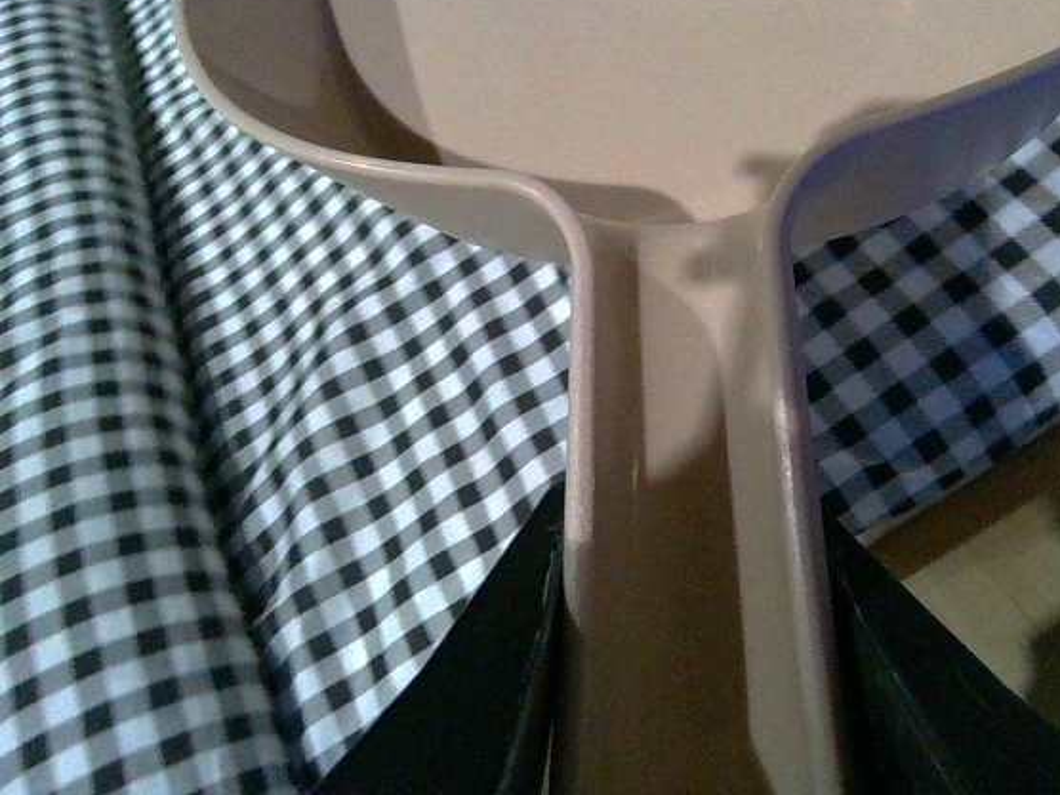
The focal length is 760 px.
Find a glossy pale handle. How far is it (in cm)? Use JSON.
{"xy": [696, 643], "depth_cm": 8.9}
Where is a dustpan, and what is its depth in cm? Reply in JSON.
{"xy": [654, 88], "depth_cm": 18.0}
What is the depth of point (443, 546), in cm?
30.4
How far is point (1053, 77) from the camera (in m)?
0.096
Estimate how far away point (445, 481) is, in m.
0.315
